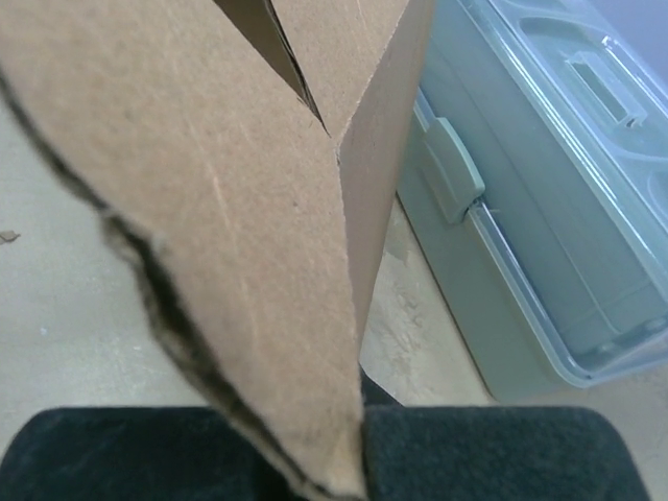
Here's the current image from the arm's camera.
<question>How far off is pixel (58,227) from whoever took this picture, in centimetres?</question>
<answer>Roughly 40.1 cm.</answer>
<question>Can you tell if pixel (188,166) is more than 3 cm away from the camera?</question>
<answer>yes</answer>
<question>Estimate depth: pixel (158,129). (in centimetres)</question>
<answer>The camera is 5.6 cm from pixel (158,129).</answer>
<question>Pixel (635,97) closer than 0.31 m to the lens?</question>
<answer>no</answer>
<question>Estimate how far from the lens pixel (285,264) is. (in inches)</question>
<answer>Around 2.6 in.</answer>
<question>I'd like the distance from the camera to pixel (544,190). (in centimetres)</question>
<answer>Around 36.0 cm.</answer>
